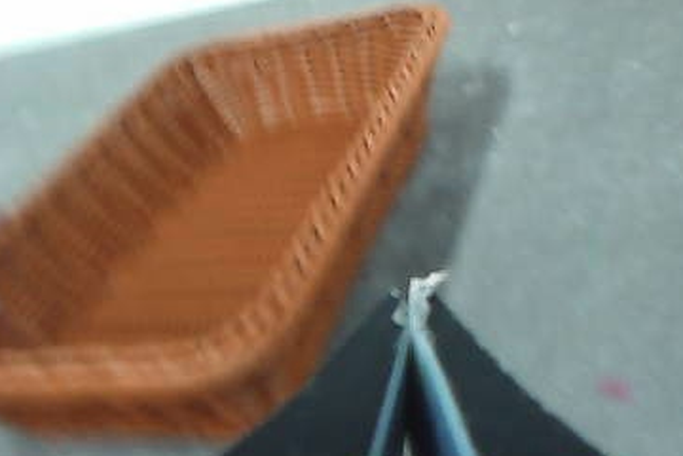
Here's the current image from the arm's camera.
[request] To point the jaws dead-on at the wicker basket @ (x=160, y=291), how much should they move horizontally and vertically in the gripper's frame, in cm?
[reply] 13.2 left, then 15.5 down
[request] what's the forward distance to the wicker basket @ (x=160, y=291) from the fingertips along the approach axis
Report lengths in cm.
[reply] 26.6
